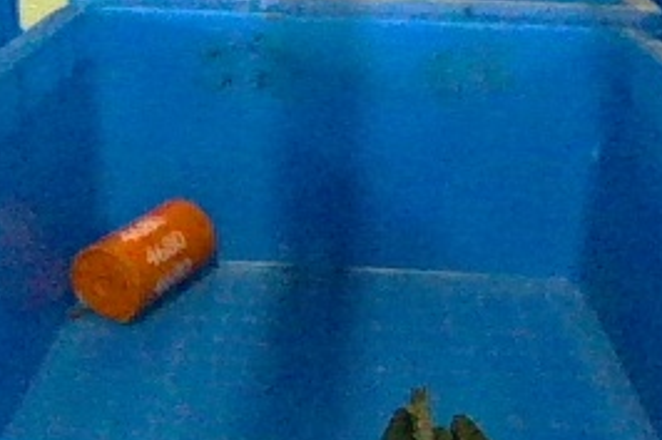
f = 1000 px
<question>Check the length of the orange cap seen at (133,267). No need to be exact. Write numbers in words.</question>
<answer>nine centimetres</answer>
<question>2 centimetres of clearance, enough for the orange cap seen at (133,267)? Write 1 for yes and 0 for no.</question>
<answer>0</answer>
